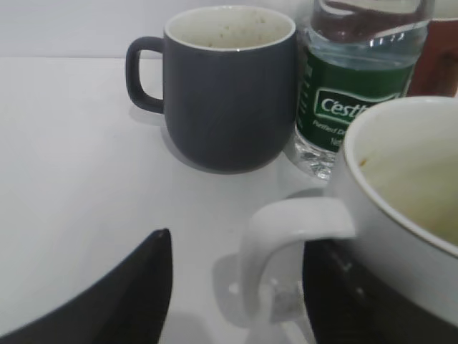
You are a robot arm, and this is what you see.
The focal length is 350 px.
Of the statements the white cup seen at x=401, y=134 is nearer or the handle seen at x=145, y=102 is nearer, regarding closeness to the lens, which one is an error?
The handle is nearer.
If something were placed exactly halfway between the white cup and the handle, would it appear to the right of the white cup?
No.
Imagine walking toward the camera from a point far beyond both objects along its line of sight. Which would you reach second, the handle or the white cup?
The white cup.
Suppose a toss meant for the white cup hit the black mug instead. Did it go wide to the right or left of the target, as seen by the camera?
Left.
To approach the handle from the side facing the black mug, do I come in from the right or left, in the camera view?
Right.
